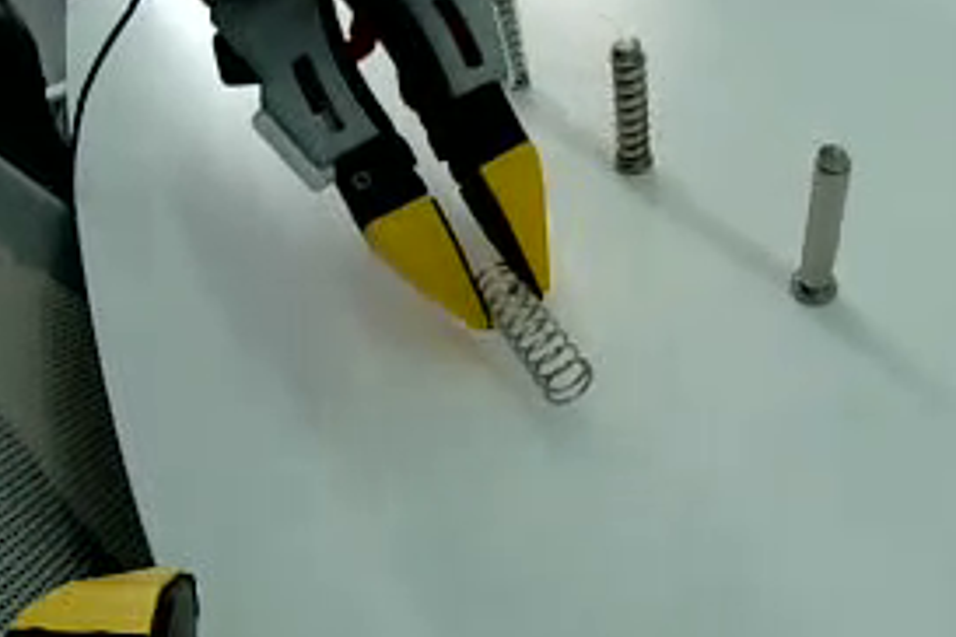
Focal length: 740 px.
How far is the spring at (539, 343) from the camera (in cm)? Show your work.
True size ≈ 5.0 cm
Edges: (483, 271), (580, 395)
Size in the image = √((580 - 483)² + (395 - 271)²) = 157 px
Distance = focal length × true size / size in the image = 740 × 5.0 / 157 = 23.6 cm
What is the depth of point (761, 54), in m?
0.382
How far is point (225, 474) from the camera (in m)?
0.218
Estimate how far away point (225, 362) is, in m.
0.254
